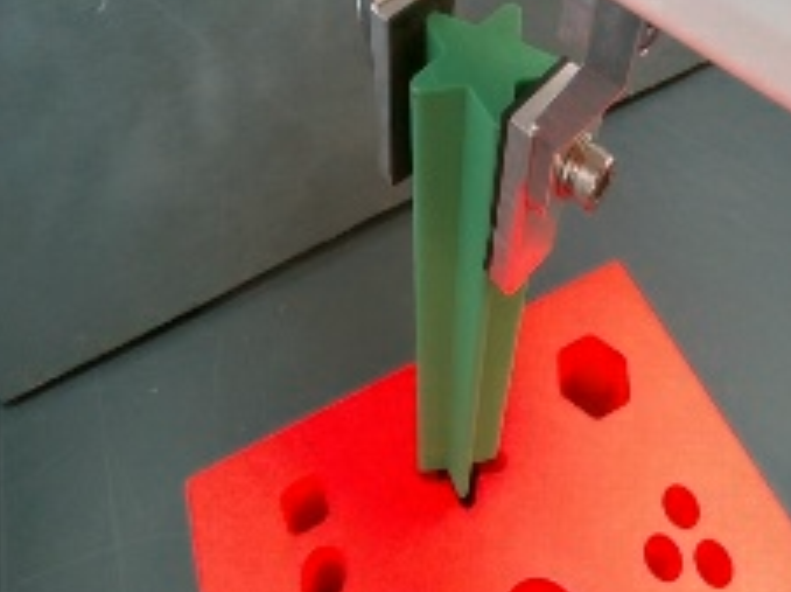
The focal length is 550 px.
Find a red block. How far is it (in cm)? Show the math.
Position in the image: (621, 520)
Edges: (190, 511), (782, 511)
Size in the image = 782 − 190 = 592 px
Physical size ≈ 25.3 cm
Depth = focal length × physical size ÷ size in the image = 550 × 25.3 ÷ 592 = 23.5 cm
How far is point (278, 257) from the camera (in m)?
0.356
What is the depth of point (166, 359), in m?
0.334
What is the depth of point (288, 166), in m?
0.351
